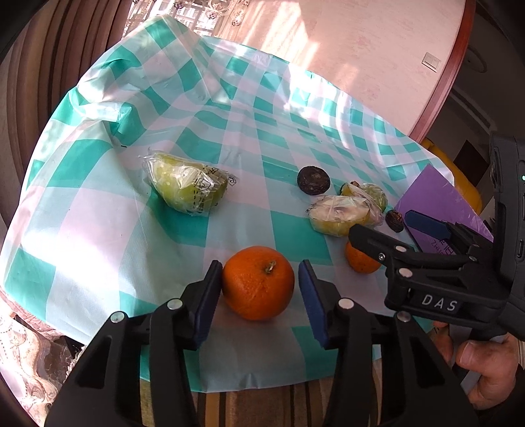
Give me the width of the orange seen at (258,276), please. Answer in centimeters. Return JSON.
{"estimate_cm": 3.9}
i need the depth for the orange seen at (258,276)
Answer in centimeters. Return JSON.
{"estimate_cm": 10.0}
